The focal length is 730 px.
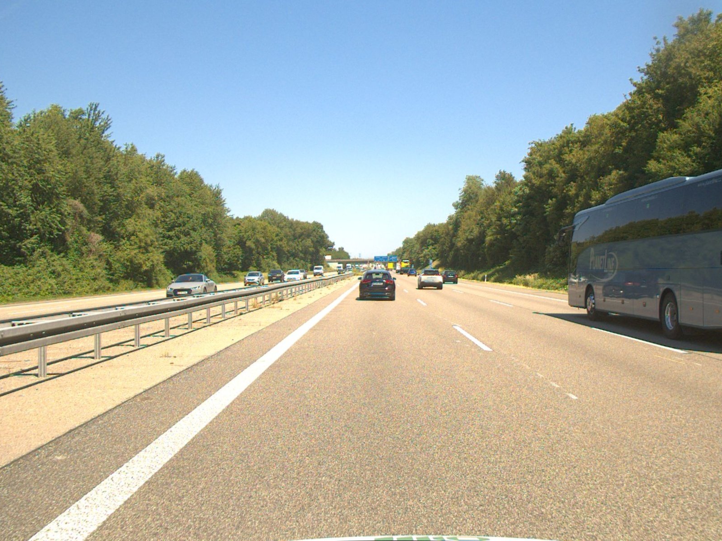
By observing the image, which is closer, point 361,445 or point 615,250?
point 361,445

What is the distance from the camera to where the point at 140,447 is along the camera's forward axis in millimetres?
6111

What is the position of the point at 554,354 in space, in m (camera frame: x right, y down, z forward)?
(3.41, 1.41, 12.67)

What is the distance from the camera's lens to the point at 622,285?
64.4 feet

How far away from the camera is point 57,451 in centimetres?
594

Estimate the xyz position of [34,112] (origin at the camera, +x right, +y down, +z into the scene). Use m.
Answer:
(-31.16, -14.34, 70.93)

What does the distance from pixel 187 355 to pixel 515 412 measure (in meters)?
6.49

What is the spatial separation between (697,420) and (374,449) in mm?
3519

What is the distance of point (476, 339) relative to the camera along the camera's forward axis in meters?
15.3

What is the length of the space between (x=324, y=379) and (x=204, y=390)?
1.71 metres

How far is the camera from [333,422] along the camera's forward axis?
276 inches

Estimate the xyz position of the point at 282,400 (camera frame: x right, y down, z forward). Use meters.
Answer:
(-0.88, 1.39, 8.21)

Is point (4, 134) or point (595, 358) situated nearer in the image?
point (595, 358)

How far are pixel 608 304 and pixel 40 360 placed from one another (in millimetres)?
15416

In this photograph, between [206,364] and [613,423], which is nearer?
[613,423]

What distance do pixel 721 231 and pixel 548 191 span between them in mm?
64722

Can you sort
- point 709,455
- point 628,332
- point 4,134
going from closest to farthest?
1. point 709,455
2. point 628,332
3. point 4,134

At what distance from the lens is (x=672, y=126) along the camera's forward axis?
46.2m

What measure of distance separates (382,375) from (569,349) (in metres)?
4.90

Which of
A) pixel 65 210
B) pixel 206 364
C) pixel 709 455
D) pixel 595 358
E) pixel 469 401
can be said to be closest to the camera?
pixel 709 455

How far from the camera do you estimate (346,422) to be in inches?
279

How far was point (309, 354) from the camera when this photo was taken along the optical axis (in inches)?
492

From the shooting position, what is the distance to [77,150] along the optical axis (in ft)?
239
